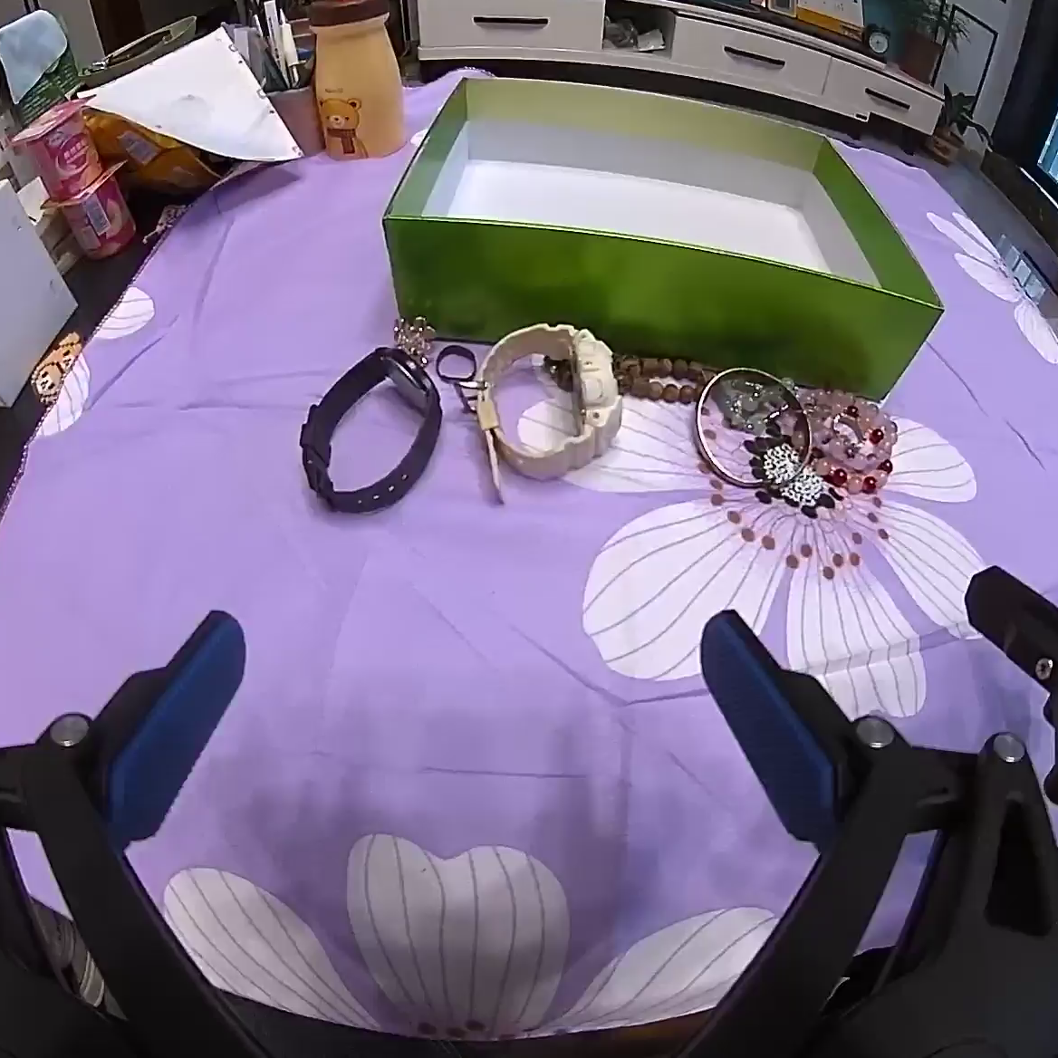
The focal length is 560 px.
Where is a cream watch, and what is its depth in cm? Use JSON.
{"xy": [593, 380], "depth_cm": 21.3}
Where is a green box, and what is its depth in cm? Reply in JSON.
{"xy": [668, 226], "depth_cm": 33.7}
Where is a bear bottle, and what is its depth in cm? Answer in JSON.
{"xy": [357, 70], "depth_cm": 34.2}
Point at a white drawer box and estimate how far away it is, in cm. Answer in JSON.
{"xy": [507, 21], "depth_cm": 137.3}
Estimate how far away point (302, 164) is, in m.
0.404
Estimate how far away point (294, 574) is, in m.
0.212
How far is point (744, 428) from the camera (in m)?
0.245
